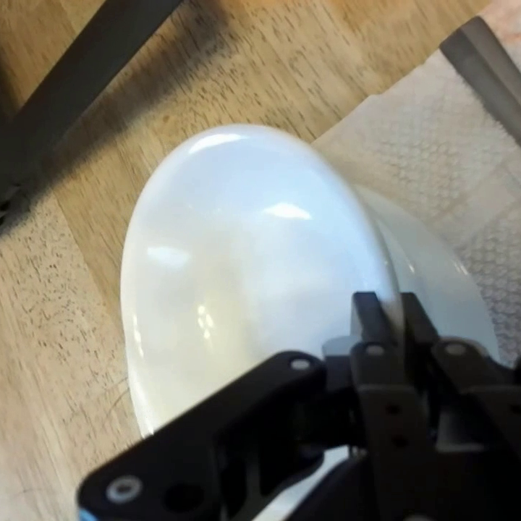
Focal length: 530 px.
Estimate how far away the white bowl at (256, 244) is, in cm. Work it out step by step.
True size ~ 13.2 cm
Edge pixels: (121, 295), (424, 226)
Apparent size = sqrt((424 - 121)**2 + (295 - 226)**2) = 311 px
Distance = focal length * true size / apparent size = 530 * 13.2 / 311 = 22.5 cm
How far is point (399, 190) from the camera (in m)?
0.234
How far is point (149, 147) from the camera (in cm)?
29.2
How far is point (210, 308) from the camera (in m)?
0.226
